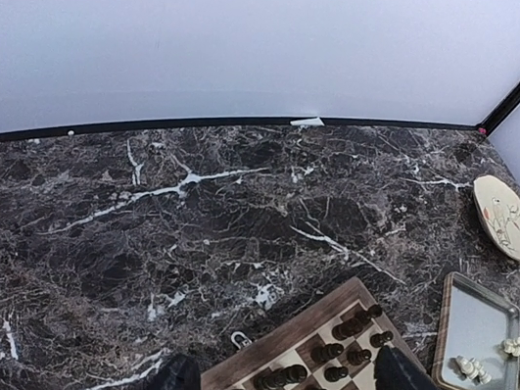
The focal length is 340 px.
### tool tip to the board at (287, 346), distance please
The board at (287, 346) sits 22.1cm from the gripper's fingertips.

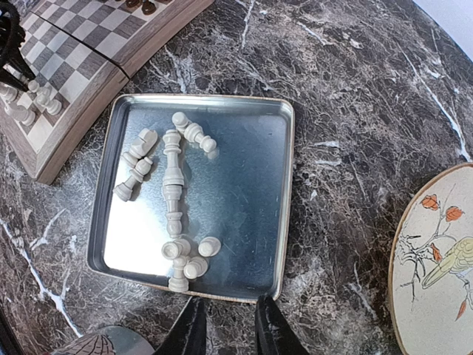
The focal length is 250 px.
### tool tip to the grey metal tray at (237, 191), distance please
The grey metal tray at (237, 191) sits 12.1cm from the gripper's fingertips.

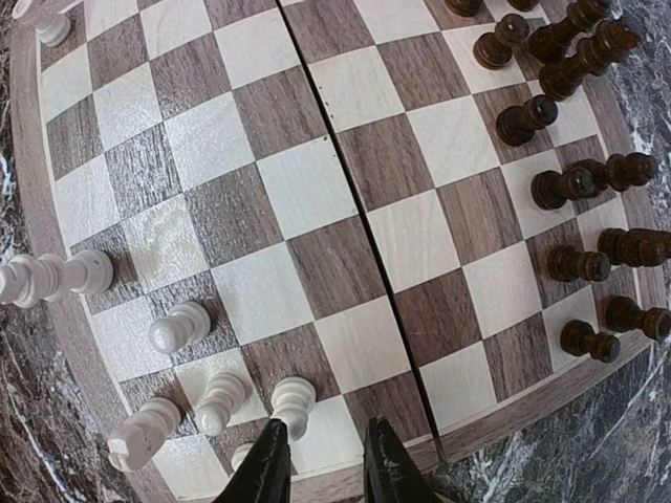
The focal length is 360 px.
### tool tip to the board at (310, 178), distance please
The board at (310, 178) sits 8.4cm from the gripper's fingertips.

